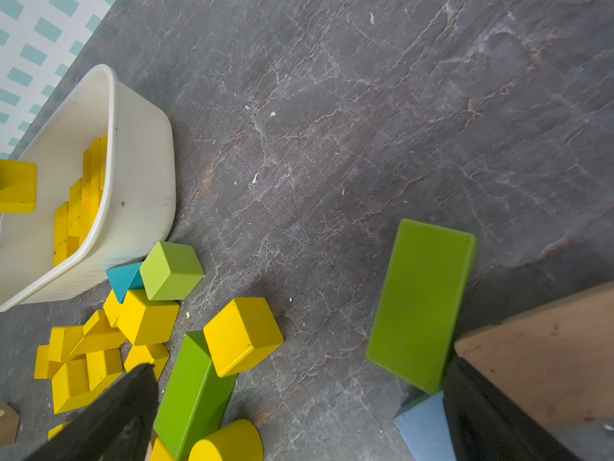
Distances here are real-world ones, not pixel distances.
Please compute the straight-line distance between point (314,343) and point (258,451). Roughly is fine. I'd say 7 centimeters.
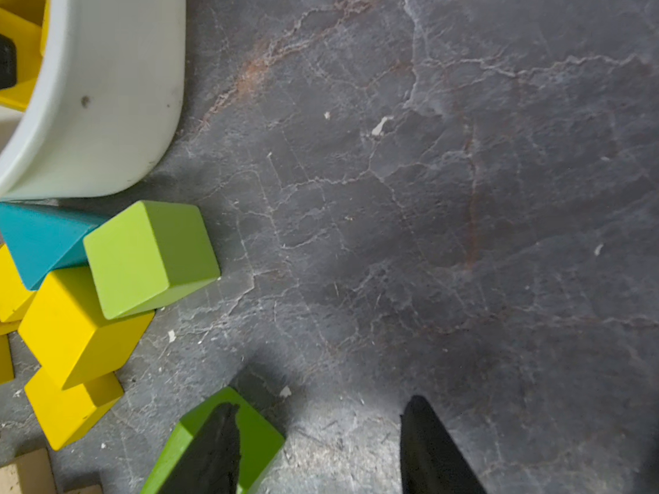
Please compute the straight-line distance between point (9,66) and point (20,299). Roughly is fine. I'd say 8 centimeters.
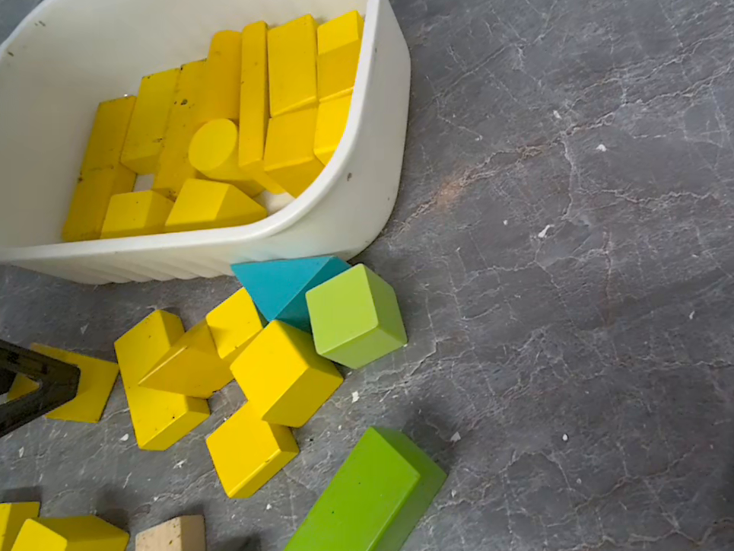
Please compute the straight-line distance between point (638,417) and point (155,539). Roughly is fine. I'd say 22 centimeters.
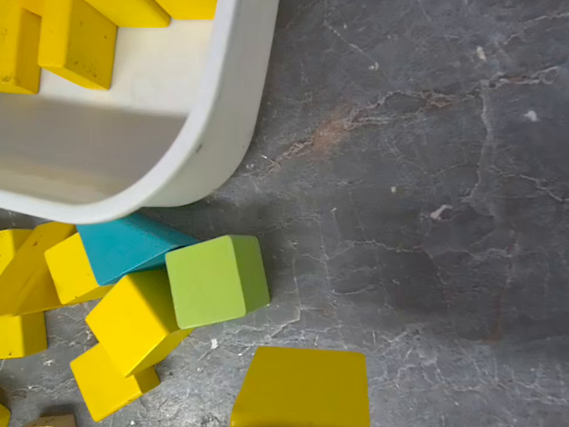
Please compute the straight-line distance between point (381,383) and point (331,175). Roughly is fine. I'd say 8 centimeters.
